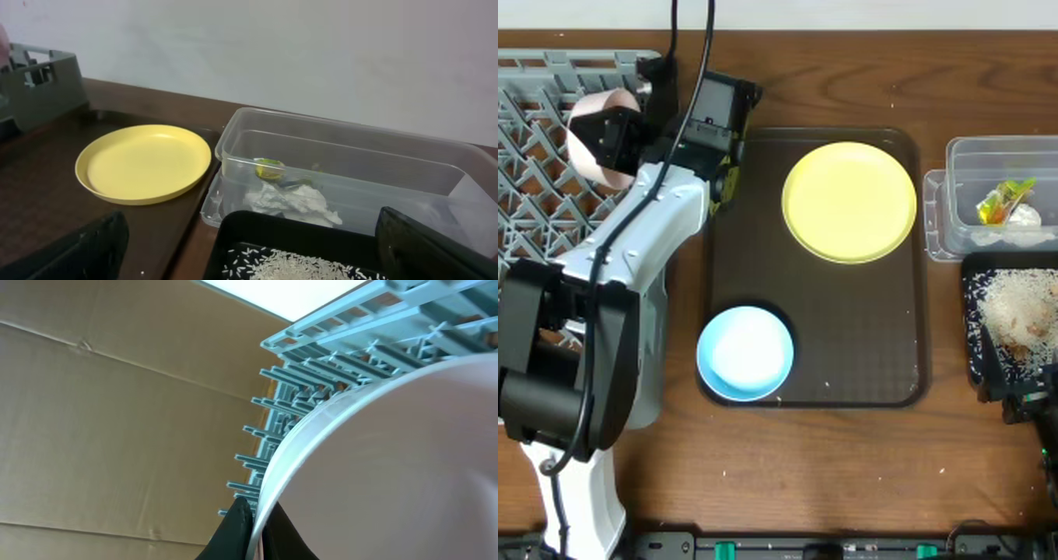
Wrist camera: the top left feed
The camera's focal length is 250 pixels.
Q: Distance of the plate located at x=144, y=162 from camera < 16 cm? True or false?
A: False.
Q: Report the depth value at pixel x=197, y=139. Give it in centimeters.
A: 42.8 cm.
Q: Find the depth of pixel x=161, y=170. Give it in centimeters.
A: 37.0 cm.
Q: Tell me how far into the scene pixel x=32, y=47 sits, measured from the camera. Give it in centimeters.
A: 53.4 cm.
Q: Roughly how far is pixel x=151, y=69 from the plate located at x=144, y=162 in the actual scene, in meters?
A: 0.333 m.
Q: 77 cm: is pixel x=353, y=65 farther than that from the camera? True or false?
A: False.
